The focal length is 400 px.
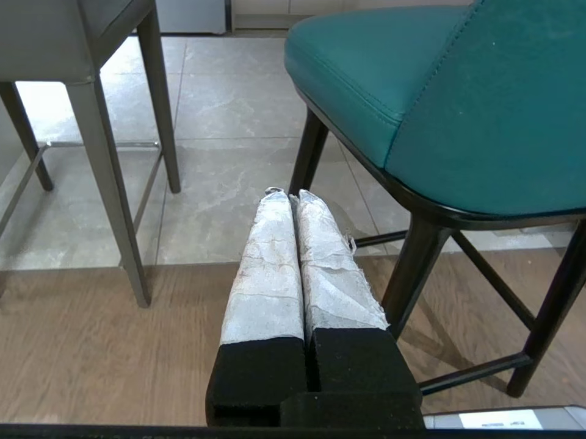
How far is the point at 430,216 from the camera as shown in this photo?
0.384m

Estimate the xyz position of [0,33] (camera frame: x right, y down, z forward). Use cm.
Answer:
(-36.8, -23.4, 46.8)

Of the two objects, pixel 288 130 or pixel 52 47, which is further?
pixel 288 130

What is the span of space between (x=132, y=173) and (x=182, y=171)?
0.518ft

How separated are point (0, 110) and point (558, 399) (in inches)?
63.05

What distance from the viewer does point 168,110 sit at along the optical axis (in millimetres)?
986

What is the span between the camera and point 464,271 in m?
1.055

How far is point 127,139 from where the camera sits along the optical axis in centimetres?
138.3

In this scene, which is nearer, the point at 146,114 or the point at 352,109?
the point at 352,109

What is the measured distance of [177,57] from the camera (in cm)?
195.8

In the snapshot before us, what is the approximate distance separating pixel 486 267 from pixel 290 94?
1.193 m

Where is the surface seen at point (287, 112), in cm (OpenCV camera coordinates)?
(-2.4, -43.1, 161.5)

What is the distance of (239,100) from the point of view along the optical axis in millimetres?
1660

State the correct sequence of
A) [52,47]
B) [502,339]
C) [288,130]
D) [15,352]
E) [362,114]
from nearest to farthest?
[362,114], [52,47], [15,352], [502,339], [288,130]

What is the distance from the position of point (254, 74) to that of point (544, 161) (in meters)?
1.722

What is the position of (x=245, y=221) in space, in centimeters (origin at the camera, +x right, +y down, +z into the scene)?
(-13.5, 0.7, 111.9)

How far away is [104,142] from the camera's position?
59.2 centimetres

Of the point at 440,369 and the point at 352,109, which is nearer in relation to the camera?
the point at 352,109

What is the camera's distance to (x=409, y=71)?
400 millimetres

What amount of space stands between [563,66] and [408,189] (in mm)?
147

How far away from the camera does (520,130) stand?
0.296m

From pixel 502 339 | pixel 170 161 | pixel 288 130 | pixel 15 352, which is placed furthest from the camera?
pixel 288 130

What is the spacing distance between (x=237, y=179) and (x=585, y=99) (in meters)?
1.048
